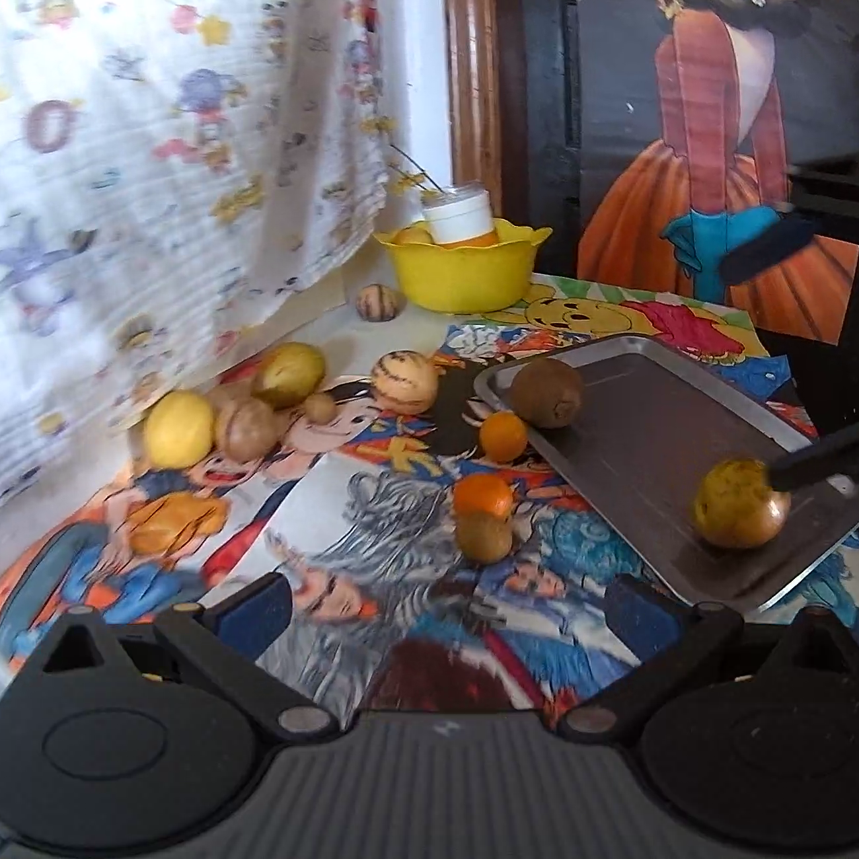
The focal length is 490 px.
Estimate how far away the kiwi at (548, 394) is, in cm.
36.4
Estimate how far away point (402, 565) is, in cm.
25.3
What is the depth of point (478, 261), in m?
0.514
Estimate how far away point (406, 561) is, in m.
0.255
